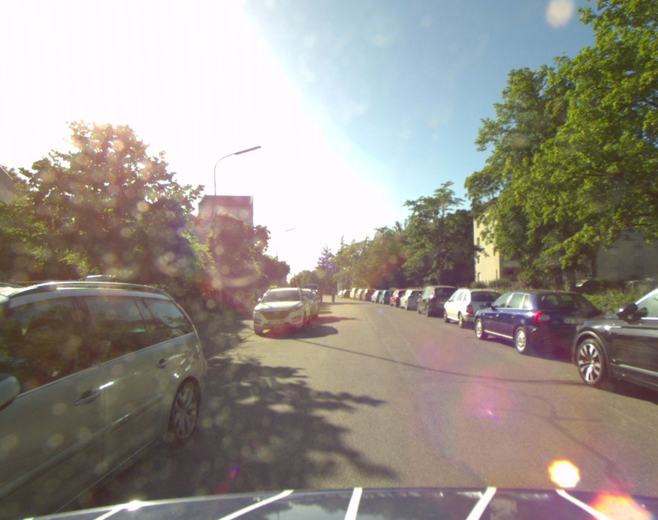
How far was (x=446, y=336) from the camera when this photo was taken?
459 inches

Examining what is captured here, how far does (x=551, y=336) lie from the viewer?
290 inches

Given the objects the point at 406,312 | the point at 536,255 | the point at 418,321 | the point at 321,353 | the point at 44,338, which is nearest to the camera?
the point at 44,338

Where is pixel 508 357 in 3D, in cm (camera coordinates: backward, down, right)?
(-808, 210, 389)

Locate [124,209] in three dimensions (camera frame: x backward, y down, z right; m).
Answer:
(-12.99, -1.51, -6.27)

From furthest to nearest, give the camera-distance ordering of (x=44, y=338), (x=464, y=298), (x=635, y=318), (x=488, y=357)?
1. (x=464, y=298)
2. (x=488, y=357)
3. (x=635, y=318)
4. (x=44, y=338)

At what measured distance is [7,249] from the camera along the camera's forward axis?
117 feet

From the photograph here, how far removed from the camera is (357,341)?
1084 cm

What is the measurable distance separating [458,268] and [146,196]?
208 feet

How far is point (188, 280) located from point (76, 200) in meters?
10.7

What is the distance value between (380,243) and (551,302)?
2455 inches

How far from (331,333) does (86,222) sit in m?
8.58

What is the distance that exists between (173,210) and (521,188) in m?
12.4

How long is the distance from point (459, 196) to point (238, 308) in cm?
2764

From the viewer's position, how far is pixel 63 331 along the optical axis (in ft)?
9.37

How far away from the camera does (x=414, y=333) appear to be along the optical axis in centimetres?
1244

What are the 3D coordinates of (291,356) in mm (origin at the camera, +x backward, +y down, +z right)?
(-9671, 2400, -864)

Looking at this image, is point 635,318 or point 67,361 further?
point 635,318

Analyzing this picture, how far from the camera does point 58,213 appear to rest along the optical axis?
1397 centimetres

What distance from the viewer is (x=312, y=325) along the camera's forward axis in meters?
17.1

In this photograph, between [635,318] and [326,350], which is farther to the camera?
[326,350]

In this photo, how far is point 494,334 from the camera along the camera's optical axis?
9.62m

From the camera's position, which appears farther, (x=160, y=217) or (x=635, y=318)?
(x=160, y=217)
